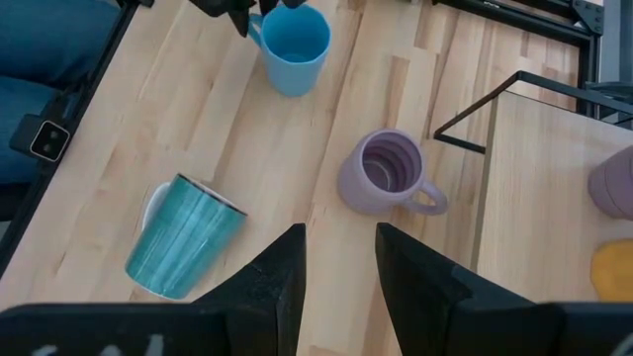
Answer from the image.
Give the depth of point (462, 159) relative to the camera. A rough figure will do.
roughly 490 millimetres
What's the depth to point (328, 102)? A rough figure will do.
roughly 485 millimetres
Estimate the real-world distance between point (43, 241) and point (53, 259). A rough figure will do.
roughly 27 millimetres
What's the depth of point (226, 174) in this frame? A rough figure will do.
roughly 441 millimetres
